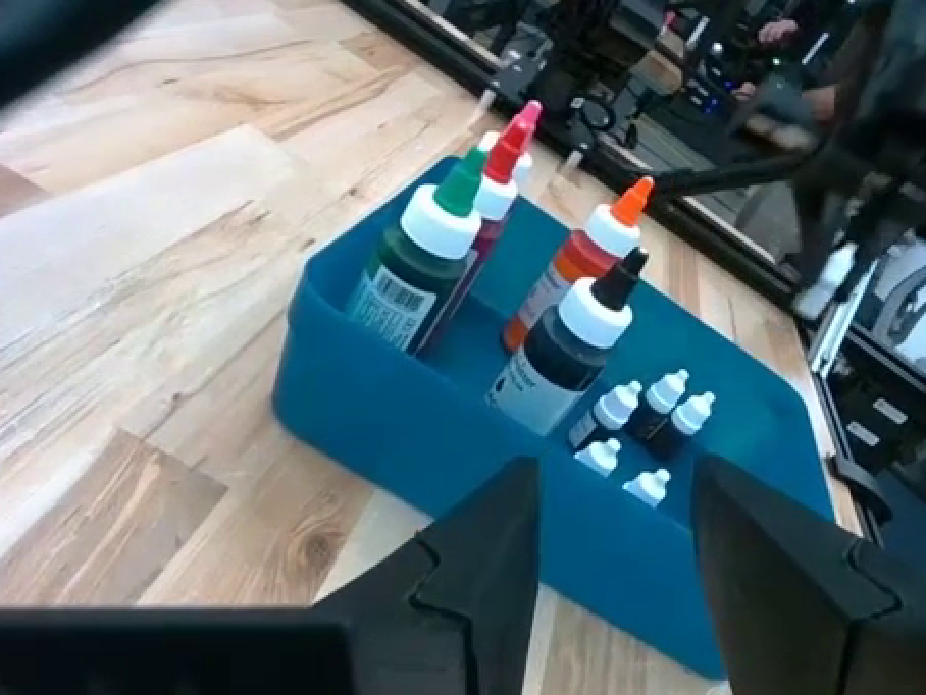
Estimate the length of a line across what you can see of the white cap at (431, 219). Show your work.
True span ≈ 2.7 cm
Opposite edges: (408, 205), (470, 244)
Span in pixels = √((470 - 408)² + (244 - 205)²) = 73 px
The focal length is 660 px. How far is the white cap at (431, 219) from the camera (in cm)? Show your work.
Distance = focal length × true span / span in pixels = 660 × 2.7 / 73 = 24.4 cm
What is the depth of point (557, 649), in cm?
26.3
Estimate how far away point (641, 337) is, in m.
0.42
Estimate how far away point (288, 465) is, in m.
0.25
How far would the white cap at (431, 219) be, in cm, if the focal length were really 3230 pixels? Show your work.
Distance = focal length × true span / span in pixels = 3230 × 2.7 / 73 = 119.5 cm
